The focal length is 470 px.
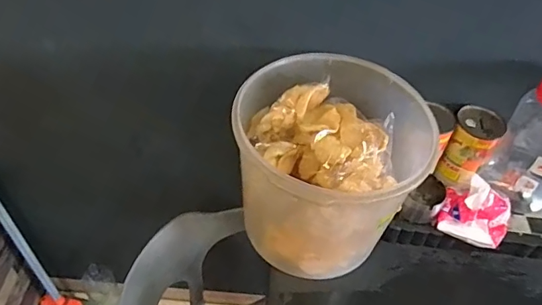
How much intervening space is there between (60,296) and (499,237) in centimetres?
128.5

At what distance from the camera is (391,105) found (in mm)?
840

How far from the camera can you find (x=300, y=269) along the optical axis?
2.545 ft

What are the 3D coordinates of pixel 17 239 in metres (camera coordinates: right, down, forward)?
(-0.654, 0.223, 1.211)

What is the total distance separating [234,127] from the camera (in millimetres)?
665

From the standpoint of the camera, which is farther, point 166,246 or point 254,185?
point 166,246

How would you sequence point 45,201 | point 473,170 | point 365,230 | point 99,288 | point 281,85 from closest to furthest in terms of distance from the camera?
point 365,230 → point 281,85 → point 473,170 → point 45,201 → point 99,288

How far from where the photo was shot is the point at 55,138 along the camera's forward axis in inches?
37.76

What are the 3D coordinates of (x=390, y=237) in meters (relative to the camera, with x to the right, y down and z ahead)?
(0.212, 0.150, 0.834)

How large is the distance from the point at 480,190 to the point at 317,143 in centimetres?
31.3

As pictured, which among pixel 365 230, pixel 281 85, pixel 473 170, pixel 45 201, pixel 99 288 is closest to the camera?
pixel 365 230

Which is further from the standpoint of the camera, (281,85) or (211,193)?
(211,193)

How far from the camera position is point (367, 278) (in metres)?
0.811

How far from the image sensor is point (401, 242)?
853 mm

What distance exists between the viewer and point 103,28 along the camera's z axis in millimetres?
865

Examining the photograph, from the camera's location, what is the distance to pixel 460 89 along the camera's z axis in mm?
1103

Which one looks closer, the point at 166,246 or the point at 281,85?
the point at 281,85

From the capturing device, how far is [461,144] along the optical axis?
0.824 meters

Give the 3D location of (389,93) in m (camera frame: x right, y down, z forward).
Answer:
(0.212, -0.106, 0.839)

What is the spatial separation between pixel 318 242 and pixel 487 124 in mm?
372

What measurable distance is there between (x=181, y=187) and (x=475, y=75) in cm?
71.4

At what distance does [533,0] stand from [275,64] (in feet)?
2.250

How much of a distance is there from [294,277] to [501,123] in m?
0.444
